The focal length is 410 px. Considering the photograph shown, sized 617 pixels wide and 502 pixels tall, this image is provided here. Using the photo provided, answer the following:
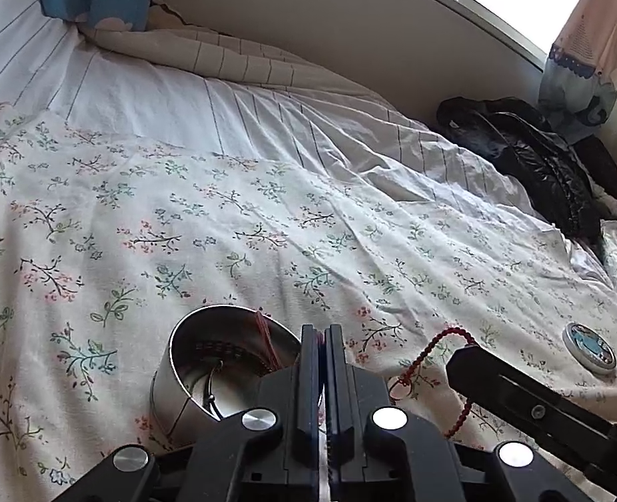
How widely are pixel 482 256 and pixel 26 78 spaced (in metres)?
0.773

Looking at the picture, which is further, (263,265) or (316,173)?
(316,173)

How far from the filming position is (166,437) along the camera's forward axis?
0.720 feet

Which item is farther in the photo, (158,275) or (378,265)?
(378,265)

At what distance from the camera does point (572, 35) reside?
1054mm

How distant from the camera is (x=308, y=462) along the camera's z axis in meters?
0.073

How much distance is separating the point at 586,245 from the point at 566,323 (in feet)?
1.580

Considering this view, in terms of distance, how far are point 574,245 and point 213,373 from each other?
3.127ft

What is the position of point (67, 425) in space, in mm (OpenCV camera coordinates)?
(-137, 101, 191)

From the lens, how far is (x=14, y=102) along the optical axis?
43.7cm

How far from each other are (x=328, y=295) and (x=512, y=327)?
0.790ft

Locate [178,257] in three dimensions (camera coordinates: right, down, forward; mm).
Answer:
(-113, 6, 346)

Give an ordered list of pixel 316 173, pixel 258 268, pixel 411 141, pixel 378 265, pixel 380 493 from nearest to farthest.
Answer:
1. pixel 380 493
2. pixel 258 268
3. pixel 378 265
4. pixel 316 173
5. pixel 411 141

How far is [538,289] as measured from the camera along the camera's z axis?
59.9 cm

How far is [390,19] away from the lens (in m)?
1.039

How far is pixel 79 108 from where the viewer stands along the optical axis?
522mm

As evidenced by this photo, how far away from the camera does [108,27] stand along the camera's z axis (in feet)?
2.291

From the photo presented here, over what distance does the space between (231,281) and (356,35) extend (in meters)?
0.956

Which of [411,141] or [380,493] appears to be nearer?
[380,493]

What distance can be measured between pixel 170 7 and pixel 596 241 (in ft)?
4.207

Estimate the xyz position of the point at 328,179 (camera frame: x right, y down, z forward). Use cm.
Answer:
(3.2, -11.3, 63.9)

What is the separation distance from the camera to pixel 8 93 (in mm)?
439

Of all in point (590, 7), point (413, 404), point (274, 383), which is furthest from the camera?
point (590, 7)
